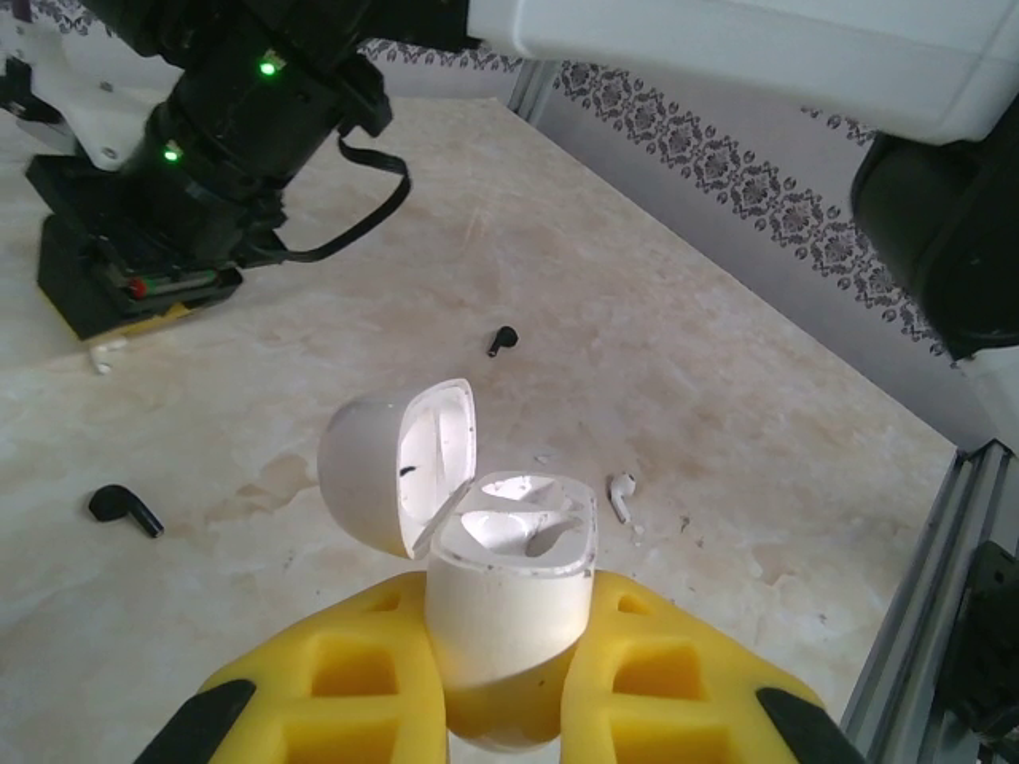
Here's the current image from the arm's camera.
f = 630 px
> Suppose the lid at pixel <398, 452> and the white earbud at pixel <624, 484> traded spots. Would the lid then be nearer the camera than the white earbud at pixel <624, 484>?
no
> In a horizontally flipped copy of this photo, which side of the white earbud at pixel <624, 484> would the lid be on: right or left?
right
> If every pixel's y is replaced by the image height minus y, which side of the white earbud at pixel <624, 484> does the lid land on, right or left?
left
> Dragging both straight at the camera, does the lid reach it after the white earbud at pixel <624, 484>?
no
